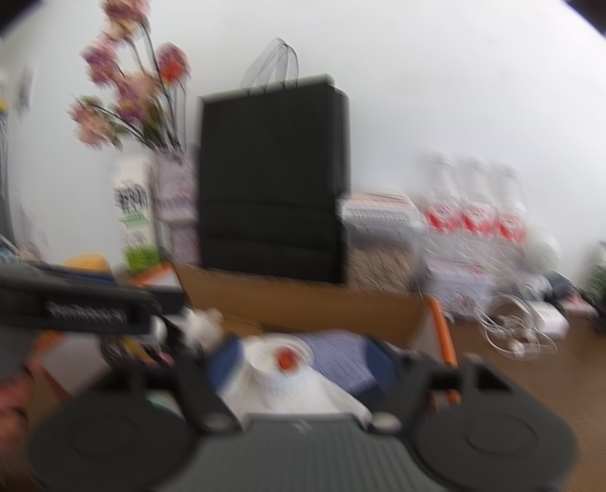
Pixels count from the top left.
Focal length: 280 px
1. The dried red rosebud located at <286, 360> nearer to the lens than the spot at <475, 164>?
yes
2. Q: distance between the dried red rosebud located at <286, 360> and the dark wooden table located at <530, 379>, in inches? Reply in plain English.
11.0 in
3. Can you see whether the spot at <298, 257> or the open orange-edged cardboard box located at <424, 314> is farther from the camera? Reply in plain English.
I'd go with the spot at <298, 257>.
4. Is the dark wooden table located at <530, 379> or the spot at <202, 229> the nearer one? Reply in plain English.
The dark wooden table located at <530, 379>, it seems.
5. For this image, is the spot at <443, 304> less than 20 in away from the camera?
yes
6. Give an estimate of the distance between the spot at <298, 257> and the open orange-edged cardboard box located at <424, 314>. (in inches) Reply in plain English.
About 8.7 in, straight-line.
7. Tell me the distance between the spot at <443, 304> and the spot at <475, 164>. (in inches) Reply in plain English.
Best guess: 9.3 in.
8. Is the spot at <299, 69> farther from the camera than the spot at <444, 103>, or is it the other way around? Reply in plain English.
I think the spot at <299, 69>.
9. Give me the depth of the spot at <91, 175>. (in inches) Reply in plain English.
It's 28.5 in away.
